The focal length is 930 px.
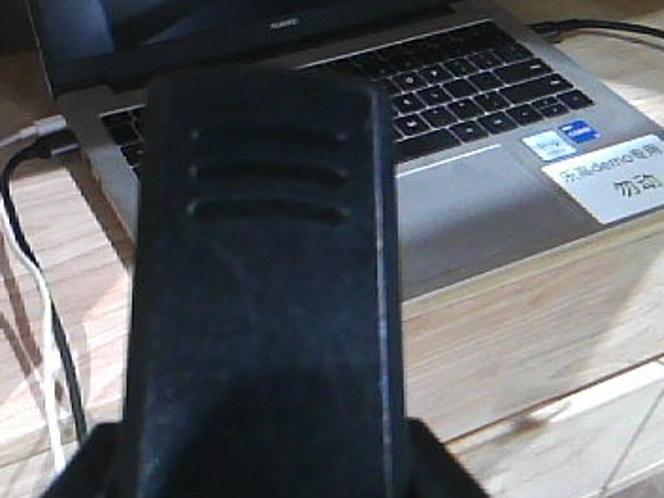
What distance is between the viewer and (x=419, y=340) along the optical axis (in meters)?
0.480

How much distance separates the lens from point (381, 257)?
106 mm

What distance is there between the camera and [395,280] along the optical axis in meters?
0.107

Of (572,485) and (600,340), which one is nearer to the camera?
(600,340)

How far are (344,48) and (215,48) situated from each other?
0.083m

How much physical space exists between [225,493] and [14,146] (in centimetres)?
44.5

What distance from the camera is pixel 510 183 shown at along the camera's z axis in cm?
50.7

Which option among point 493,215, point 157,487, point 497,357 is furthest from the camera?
point 497,357

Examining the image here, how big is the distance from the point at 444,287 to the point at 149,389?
355 mm

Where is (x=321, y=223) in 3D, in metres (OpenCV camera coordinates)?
(-0.001, -0.003, 0.106)

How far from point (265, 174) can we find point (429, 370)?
16.08 inches

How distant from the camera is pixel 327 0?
59.7 centimetres

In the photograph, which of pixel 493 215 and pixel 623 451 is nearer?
pixel 493 215

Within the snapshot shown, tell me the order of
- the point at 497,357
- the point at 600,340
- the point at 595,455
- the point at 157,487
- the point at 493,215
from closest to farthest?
the point at 157,487, the point at 493,215, the point at 497,357, the point at 600,340, the point at 595,455

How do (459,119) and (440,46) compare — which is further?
(440,46)

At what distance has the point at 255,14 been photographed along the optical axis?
577mm

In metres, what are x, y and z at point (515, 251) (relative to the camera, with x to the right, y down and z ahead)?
(0.091, 0.002, 0.469)

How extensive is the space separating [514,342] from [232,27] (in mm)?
254

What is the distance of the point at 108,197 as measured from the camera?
18.88 inches

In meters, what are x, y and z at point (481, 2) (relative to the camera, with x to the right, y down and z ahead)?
(0.102, -0.169, 0.649)

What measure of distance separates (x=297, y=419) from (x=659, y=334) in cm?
56.8

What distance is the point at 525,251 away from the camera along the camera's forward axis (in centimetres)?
47.0

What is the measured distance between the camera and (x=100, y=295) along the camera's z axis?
1.433 feet
